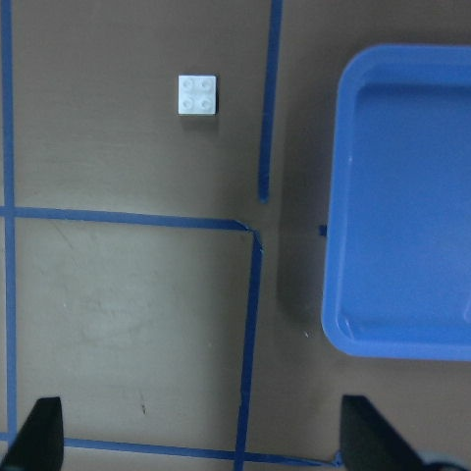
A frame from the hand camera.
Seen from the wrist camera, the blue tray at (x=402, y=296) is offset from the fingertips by 18.2cm to the right.
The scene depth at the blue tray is 37.7cm.
